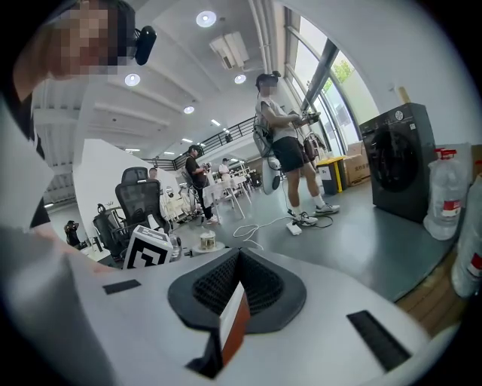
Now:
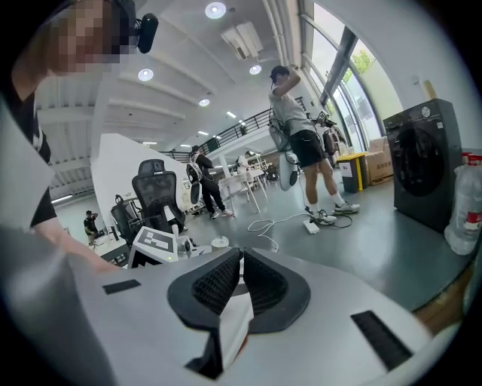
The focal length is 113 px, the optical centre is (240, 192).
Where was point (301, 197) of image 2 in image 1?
[284, 201]
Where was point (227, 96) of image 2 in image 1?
[212, 104]
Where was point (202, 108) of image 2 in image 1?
[186, 116]
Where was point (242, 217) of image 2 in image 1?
[227, 224]
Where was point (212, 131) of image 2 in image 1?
[196, 139]
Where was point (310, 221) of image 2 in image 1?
[293, 223]
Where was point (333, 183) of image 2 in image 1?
[315, 186]
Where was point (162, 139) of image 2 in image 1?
[145, 146]
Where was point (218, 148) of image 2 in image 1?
[201, 156]
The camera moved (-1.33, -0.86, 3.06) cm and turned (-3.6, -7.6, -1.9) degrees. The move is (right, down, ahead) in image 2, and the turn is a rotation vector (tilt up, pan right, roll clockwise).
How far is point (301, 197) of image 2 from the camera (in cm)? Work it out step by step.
In image 1: (284, 201)
Lens distortion: too large to triangulate
Estimated depth: about 201.5 cm
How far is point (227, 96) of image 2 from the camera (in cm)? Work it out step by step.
In image 1: (212, 104)
Lens distortion: too large to triangulate
Estimated depth: about 521.0 cm
